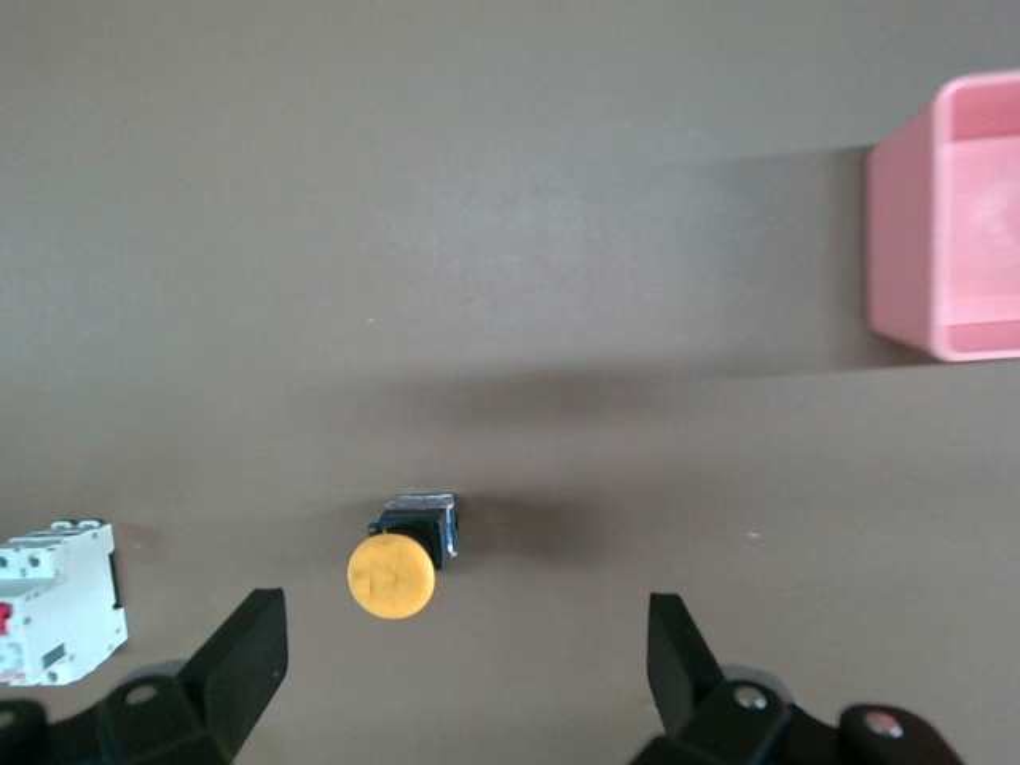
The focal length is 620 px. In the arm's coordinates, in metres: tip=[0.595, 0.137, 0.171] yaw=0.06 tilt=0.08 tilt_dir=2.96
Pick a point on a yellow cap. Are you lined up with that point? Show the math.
Yellow cap: at (391, 572)
Where the gripper would land: (517, 463)
Offset right in the picture: about -0.050 m
Offset up in the picture: about -0.031 m
Picture right, in the arm's axes = (cos(yaw), sin(yaw)) = (cos(0.06), sin(0.06)) = (0.998, 0.060)
Picture up, in the arm's axes = (-sin(yaw), cos(yaw)) = (-0.060, 0.998)
Move = offset right * picture right + offset up * picture up = -0.050 * (0.998, 0.060) + (-0.031) * (-0.060, 0.998) = (-0.048, -0.034) m
New position = tip + move = (0.595, 0.137) + (-0.048, -0.034) = (0.547, 0.103) m
Length of the move = sqrt((-0.048)^2 + (-0.034)^2) = 0.059 m
Lined up (within 0.02 m)? 0.059 >= 0.02, so no
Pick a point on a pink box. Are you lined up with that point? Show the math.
Pink box: at (944, 176)
Where the gripper would land: (517, 463)
Offset right in the picture: about 0.173 m
Offset up in the picture: about 0.132 m
Picture right, in the arm's axes = (cos(yaw), sin(yaw)) = (cos(0.06), sin(0.06)) = (0.998, 0.060)
Picture up, in the arm's axes = (-sin(yaw), cos(yaw)) = (-0.060, 0.998)
Move = offset right * picture right + offset up * picture up = 0.173 * (0.998, 0.060) + 0.132 * (-0.060, 0.998) = (0.165, 0.142) m
New position = tip + move = (0.595, 0.137) + (0.165, 0.142) = (0.760, 0.279) m
Length of the move = sqrt(0.165^2 + 0.142^2) = 0.218 m
Lined up (within 0.02 m)? 0.218 >= 0.02, so no
